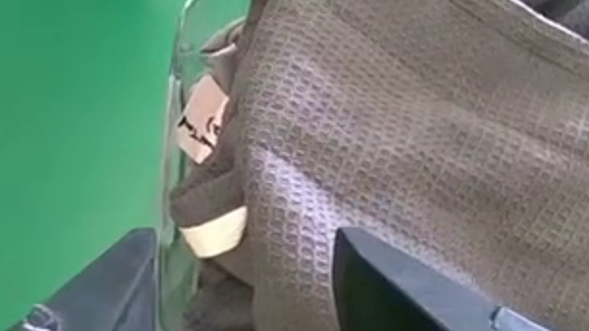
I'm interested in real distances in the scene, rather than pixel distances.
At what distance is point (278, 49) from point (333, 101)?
0.025 meters

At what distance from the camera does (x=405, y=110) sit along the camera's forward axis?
222mm

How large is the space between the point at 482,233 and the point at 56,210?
0.219 meters

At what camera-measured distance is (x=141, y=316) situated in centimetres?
8.3

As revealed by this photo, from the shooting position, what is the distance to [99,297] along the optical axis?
0.244 feet

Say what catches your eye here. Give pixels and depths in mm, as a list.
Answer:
- topmost grey towel [493,141]: 225 mm

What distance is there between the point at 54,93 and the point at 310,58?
20.6 cm

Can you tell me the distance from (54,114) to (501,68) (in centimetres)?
24.1

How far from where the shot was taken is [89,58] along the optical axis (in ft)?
1.197

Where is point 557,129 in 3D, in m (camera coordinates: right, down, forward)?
(0.089, -0.012, 0.230)

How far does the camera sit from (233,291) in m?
0.233

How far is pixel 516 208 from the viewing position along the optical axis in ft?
0.739

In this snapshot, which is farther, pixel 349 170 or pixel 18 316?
pixel 18 316

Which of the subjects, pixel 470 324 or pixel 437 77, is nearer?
pixel 470 324

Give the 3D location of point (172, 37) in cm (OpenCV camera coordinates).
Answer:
(-7.6, -7.9, 37.7)

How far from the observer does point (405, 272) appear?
0.295 ft

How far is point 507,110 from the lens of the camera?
0.769 ft
